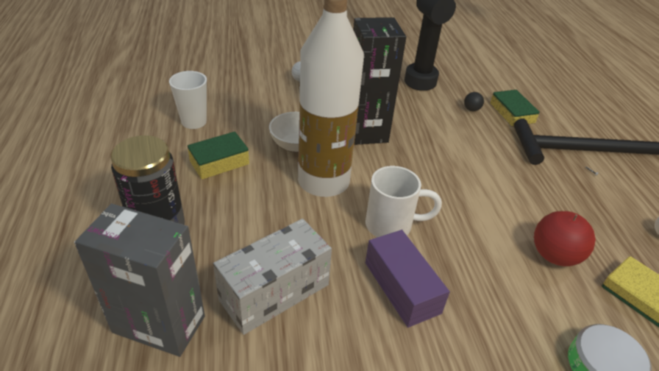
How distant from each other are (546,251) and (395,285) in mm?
234

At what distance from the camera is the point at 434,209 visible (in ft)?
2.472

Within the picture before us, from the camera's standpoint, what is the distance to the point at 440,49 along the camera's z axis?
4.071 feet

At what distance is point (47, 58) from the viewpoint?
1103 millimetres

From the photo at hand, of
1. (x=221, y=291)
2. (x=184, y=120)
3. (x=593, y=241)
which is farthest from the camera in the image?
(x=184, y=120)

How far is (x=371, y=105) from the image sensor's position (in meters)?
0.880

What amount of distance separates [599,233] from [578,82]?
19.50 inches

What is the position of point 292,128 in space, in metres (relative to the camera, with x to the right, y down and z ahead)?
(-0.069, -0.106, 0.942)

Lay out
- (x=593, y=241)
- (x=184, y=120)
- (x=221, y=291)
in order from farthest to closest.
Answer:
(x=184, y=120) > (x=593, y=241) > (x=221, y=291)

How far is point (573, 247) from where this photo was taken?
27.32 inches

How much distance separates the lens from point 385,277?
0.674 metres

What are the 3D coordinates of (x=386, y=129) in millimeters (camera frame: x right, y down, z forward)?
(104, -102, 920)

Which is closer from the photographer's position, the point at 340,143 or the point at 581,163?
the point at 340,143

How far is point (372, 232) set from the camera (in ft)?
2.516

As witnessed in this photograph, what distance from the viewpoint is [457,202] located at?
83.2 centimetres

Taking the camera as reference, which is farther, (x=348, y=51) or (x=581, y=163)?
(x=581, y=163)

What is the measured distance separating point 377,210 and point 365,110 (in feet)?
0.740

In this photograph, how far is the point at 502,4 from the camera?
4.863 feet

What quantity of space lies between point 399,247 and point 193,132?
464mm

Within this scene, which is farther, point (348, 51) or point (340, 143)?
point (340, 143)

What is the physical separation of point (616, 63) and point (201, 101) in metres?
0.999

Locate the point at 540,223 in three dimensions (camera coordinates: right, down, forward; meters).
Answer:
(0.305, 0.055, 0.733)

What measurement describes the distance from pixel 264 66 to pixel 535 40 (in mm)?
710
